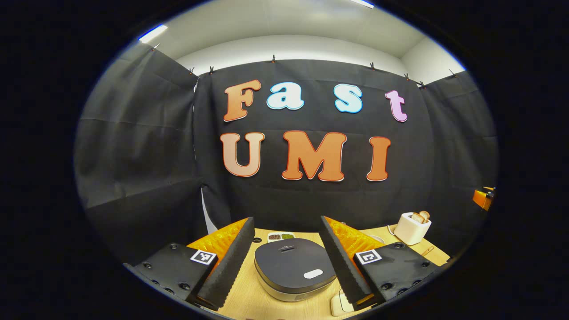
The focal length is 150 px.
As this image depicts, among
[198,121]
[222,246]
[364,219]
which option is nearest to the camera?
[222,246]

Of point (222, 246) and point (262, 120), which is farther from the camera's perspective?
point (262, 120)

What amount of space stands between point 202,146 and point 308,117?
76.4cm

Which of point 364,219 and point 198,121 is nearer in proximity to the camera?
point 364,219

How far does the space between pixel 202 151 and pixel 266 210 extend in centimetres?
65.2

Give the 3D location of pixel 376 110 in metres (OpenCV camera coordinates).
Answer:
(0.585, -0.373, 0.713)

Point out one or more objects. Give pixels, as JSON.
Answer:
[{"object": "rice cooker", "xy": [294, 269]}, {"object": "white oval button", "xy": [313, 274]}]

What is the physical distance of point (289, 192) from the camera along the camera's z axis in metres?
0.817

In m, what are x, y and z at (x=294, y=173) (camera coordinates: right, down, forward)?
(0.058, 0.075, 0.798)

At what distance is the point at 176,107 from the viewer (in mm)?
697

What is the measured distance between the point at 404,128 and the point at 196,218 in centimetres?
165.5

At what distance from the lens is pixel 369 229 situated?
711 millimetres

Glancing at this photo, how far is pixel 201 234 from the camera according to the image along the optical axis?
83.4cm

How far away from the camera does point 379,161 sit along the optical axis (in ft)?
2.383

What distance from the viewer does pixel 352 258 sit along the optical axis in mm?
66

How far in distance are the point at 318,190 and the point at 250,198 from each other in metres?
0.435

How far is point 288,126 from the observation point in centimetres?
79.0

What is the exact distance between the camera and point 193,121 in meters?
0.880
